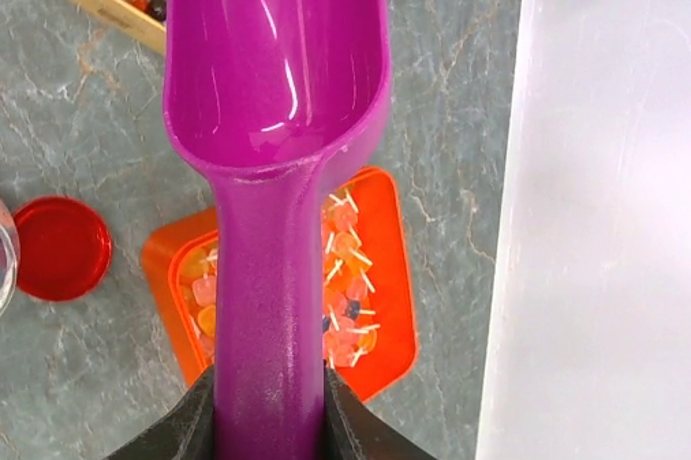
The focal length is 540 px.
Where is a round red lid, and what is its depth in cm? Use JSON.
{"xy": [64, 235], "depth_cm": 33.1}
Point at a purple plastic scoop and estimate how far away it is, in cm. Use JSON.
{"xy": [276, 94], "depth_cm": 15.2}
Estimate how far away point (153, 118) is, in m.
0.344
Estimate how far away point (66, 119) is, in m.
0.316
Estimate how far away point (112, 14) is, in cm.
29.4
